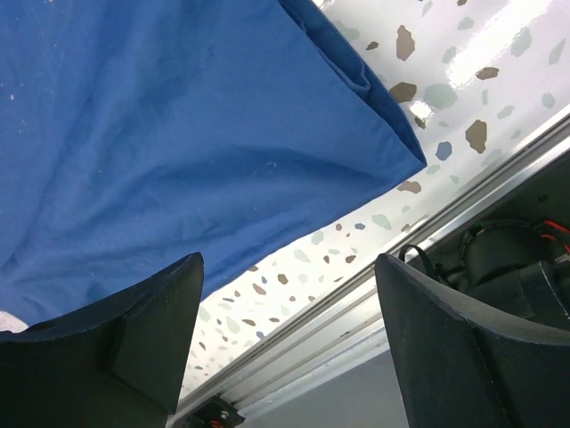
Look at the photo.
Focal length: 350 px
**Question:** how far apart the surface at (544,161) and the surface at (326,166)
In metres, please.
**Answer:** 0.166 meters

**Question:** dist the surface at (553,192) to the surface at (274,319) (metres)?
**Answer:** 0.326 meters

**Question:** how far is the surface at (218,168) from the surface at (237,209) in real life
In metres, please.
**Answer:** 0.042 meters

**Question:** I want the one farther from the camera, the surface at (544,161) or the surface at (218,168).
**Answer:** the surface at (218,168)

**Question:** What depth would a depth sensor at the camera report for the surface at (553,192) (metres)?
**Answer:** 0.266 meters

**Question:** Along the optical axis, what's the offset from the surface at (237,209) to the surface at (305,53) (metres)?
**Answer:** -0.087 meters

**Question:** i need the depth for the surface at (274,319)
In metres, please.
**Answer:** 0.450 meters

